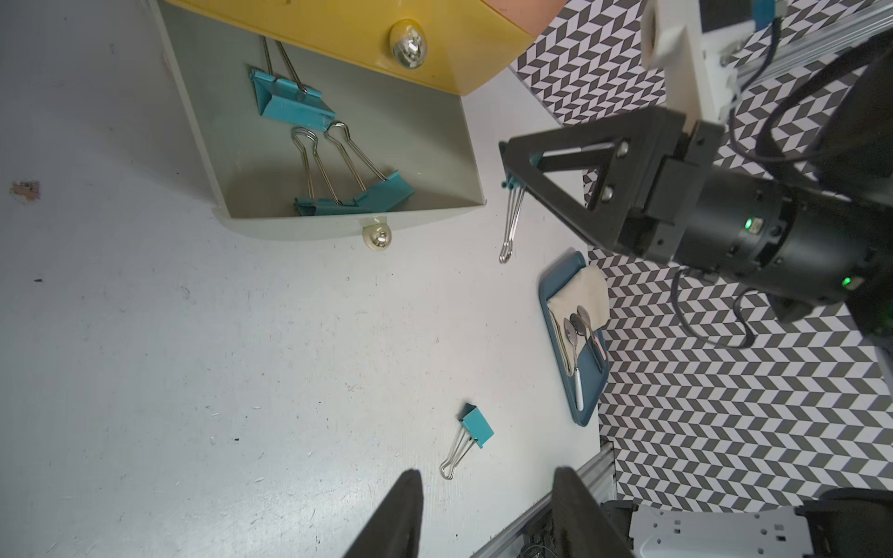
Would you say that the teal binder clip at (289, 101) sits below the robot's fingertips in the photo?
No.
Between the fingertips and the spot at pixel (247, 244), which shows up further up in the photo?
The spot at pixel (247, 244) is further up in the photo.
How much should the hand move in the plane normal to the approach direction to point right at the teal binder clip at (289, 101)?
To center the teal binder clip at (289, 101) on the tool axis, the gripper moves 14.3 centimetres to the left and 10.7 centimetres up.
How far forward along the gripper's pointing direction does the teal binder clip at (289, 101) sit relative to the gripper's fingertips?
The approach depth from the fingertips to the teal binder clip at (289, 101) is about 22.1 centimetres.
